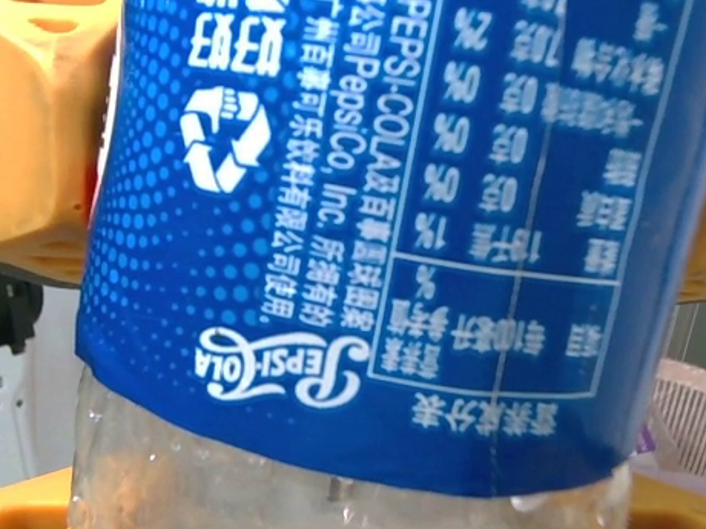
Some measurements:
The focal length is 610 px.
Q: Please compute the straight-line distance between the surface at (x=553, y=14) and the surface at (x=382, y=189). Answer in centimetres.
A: 2.1cm
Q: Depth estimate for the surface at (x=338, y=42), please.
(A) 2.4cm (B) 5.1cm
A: B
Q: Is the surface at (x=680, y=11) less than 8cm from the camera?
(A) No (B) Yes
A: B
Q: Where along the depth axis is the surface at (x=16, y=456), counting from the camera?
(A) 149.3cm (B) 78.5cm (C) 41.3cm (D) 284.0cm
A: C
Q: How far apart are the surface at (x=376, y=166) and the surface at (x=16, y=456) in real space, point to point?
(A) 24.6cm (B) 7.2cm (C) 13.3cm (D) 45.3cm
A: D
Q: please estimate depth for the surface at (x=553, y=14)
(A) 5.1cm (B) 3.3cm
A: A
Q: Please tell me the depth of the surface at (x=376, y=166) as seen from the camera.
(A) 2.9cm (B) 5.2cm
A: B
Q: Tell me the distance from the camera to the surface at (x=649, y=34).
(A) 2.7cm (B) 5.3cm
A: B
